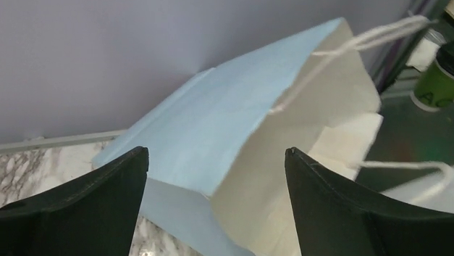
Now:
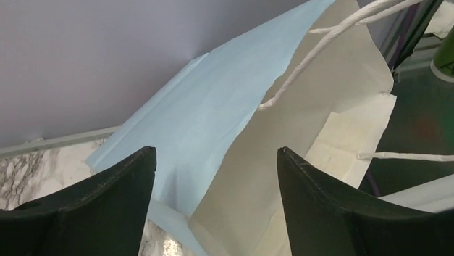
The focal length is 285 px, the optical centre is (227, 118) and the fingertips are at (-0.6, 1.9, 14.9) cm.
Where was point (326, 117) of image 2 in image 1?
[320, 131]
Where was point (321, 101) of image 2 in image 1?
[318, 116]
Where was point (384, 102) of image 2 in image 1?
[372, 120]
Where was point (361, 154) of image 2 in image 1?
[350, 163]
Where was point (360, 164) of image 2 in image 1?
[349, 172]
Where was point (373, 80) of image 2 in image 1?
[363, 101]
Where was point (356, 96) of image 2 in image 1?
[348, 113]
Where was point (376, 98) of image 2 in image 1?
[365, 117]
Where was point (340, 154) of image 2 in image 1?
[332, 162]
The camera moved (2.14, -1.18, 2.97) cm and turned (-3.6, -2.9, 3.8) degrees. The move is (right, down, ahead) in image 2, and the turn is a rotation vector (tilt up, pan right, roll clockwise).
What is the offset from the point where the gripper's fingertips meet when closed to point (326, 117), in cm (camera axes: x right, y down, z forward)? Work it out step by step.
Same point in image 1: (320, 131)
Lens distortion: small
Corrected for the turn = (320, 131) rotated by (3.6, 2.9, -3.8) degrees = (336, 106)
Disparity in y = 106 − 117 = -11 px
Pixels from centre = 106 − 118 = -12 px
Depth = (focal length × move down − pixels from centre × move ahead) / disparity = (285 × (-1.18) − (-12) × 2.97) / (-11) = (-336.3 − (-35.64)) / (-11) = -300.66 / (-11) = 27.3 cm
Right of the camera = (x − centre x) × depth / focal length = (326 − 227) × 27.3 / 285 = 9.5 cm
Down from the camera = (y − centre y) × depth / focal length = (117 − 118) × 27.3 / 285 = -0.1 cm
Offset = (right, down, depth) − fingertips = (9.5, -0.1, 27.3) − (-0.6, 1.9, 14.9) = (10.1, -2.0, 12.4) cm
Between the fingers? no
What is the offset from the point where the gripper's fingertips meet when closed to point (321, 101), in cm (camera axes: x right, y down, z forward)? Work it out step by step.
Same point in image 1: (318, 116)
Lens distortion: small, but there's too little parallax to triangulate reliably
Estimated depth ≈ 27.2 cm
Right of the camera = (x − centre x) × depth / focal length = (321 − 227) × 27.2 / 285 = 9.0 cm
Down from the camera = (y − centre y) × depth / focal length = (101 − 118) × 27.2 / 285 = -1.6 cm
Offset = (right, down, depth) − fingertips = (9.0, -1.6, 27.2) − (-0.6, 1.9, 14.9) = (9.6, -3.5, 12.3) cm
Between the fingers? no
